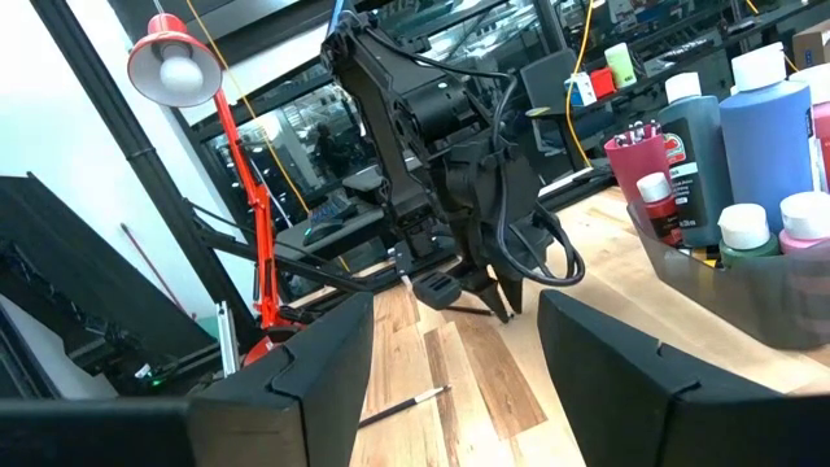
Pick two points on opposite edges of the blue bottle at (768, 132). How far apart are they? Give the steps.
Real span ~ 12.8 cm
Edge pixels: (760, 50), (778, 232)
Span in the image = sqrt((778 - 760)**2 + (232 - 50)**2) = 183 px
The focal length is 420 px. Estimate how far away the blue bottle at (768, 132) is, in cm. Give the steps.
Depth = focal length * real span / span in the image = 420 * 12.8 / 183 = 29.4 cm
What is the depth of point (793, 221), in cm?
27.3
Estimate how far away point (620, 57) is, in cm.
223.4
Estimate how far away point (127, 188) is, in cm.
323.6
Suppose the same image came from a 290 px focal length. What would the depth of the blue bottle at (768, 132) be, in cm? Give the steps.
Depth = focal length * real span / span in the image = 290 * 12.8 / 183 = 20.3 cm
